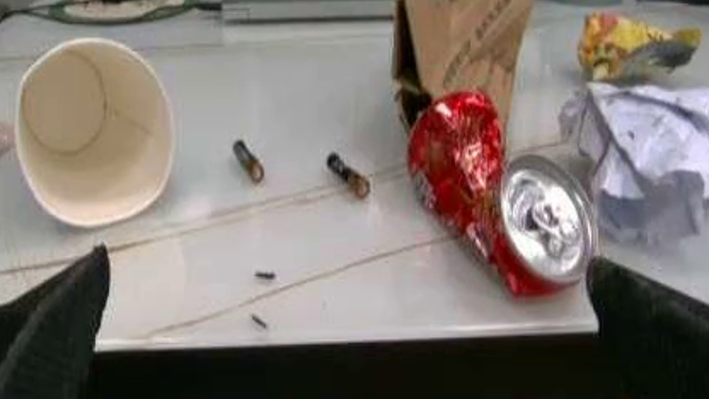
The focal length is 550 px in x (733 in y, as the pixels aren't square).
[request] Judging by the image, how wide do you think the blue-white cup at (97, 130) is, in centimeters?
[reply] Best guess: 9.0 centimeters.
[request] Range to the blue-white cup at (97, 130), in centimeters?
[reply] I'd say 35.1 centimeters.
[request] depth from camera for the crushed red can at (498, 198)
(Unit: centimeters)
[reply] The camera is 27.1 centimeters from the crushed red can at (498, 198).
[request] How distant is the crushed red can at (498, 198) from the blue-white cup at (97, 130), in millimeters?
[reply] Close to 242 millimeters.
